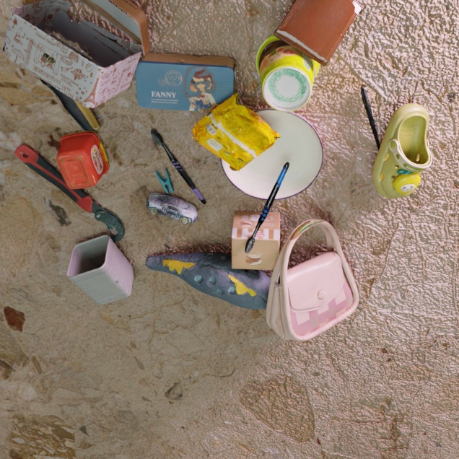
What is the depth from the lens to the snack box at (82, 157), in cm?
122.9
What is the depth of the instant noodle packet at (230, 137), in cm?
115.0
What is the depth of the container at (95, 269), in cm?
136.2
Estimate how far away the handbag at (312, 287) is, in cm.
131.3
